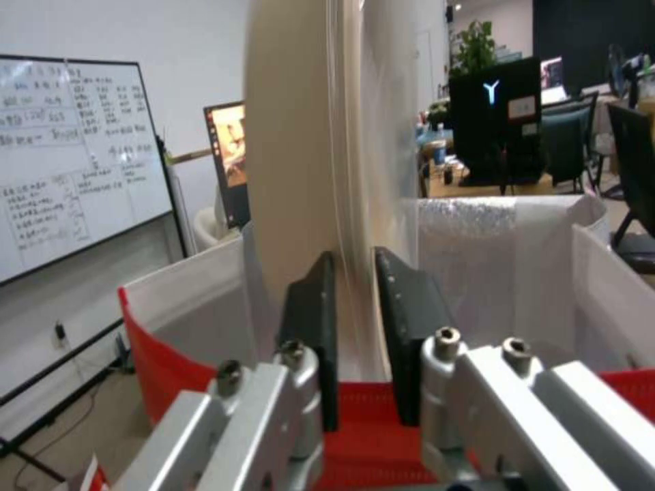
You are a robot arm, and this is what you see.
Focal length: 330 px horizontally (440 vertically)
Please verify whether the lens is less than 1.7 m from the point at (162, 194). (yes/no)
No.
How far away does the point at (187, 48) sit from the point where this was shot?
2.83 m.
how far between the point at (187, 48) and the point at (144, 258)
1.39 m.
